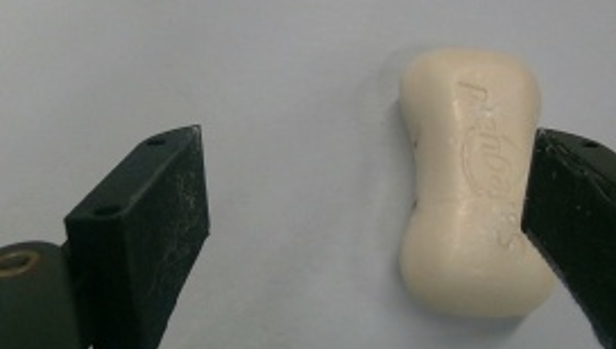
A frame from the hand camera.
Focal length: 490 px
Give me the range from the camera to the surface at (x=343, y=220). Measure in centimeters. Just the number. 18.0
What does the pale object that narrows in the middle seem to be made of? Soap
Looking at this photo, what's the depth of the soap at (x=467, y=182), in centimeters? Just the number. 15.3
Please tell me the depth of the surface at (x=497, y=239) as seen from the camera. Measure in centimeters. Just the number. 14.7
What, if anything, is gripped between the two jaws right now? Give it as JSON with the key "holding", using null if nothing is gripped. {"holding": null}
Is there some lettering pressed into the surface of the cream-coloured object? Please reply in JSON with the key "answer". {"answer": "yes"}
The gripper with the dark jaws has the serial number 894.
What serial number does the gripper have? The gripper's serial number is 894.
